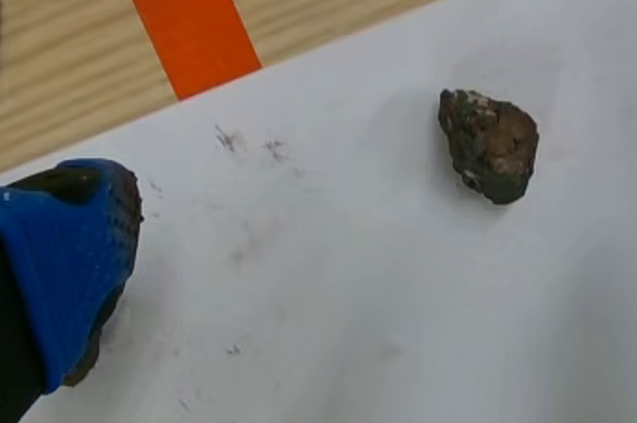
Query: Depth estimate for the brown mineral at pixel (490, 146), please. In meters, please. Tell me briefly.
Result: Measured from the camera, the brown mineral at pixel (490, 146) is 0.148 m away.
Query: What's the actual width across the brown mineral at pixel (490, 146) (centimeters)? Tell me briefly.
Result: The width of the brown mineral at pixel (490, 146) is 1.8 cm.
